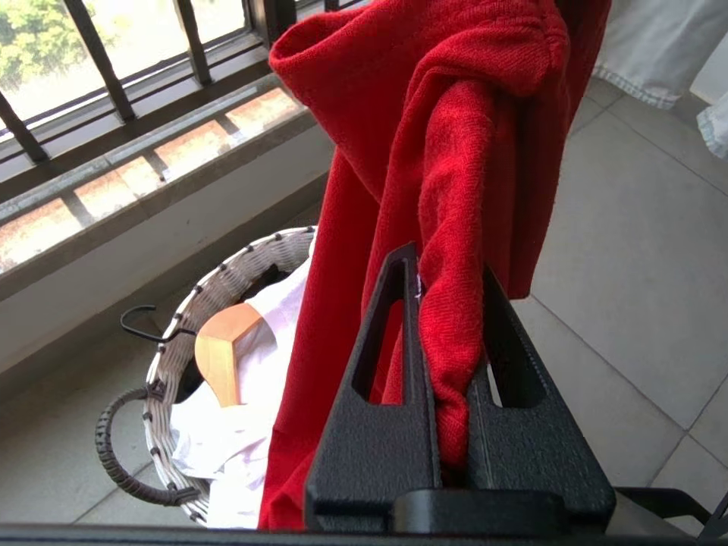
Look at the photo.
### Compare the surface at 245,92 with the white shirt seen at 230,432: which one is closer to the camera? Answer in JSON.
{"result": "white shirt seen at 230,432"}

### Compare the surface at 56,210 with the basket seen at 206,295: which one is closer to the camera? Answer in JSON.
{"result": "basket seen at 206,295"}

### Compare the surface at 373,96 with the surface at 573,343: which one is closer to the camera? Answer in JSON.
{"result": "surface at 373,96"}

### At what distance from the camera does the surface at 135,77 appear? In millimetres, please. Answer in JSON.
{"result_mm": 768}

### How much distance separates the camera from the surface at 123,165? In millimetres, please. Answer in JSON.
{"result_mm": 760}

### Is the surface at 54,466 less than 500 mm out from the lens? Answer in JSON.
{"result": false}

